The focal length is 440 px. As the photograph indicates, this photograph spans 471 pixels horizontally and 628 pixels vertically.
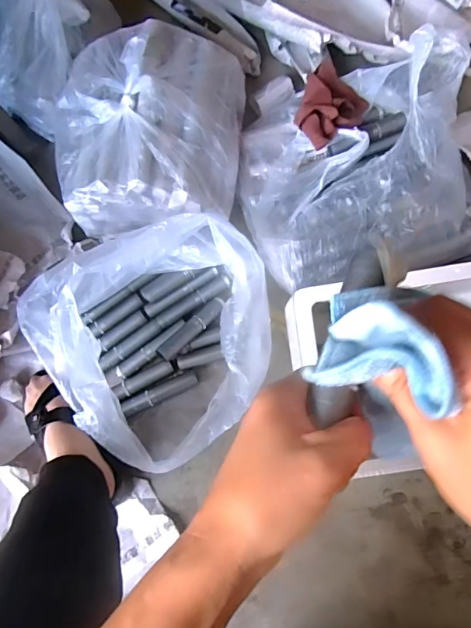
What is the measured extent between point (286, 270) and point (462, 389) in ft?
1.52

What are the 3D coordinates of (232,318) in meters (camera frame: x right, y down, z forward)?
(-0.004, 0.006, 0.648)

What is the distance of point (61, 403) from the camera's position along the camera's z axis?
649 millimetres

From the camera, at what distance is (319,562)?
656 millimetres

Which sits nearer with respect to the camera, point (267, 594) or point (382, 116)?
point (267, 594)

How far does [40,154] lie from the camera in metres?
0.78

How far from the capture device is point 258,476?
21.4 cm

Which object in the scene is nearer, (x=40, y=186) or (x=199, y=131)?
(x=199, y=131)

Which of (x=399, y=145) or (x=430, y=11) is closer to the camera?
(x=399, y=145)

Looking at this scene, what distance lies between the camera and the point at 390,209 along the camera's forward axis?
2.091 ft

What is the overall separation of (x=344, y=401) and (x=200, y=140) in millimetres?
534

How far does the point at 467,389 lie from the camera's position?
0.19 meters

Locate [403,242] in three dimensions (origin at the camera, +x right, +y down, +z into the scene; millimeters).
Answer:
(243, -103, 635)

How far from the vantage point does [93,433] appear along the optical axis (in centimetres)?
57.3

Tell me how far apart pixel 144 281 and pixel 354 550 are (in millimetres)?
520

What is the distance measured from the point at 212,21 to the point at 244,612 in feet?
3.17

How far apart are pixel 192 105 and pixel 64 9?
25.1cm

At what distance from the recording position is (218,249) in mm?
651

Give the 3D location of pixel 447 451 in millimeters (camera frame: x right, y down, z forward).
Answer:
(97, 63, 202)

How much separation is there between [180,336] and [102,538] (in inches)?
11.27

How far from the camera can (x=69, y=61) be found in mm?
712
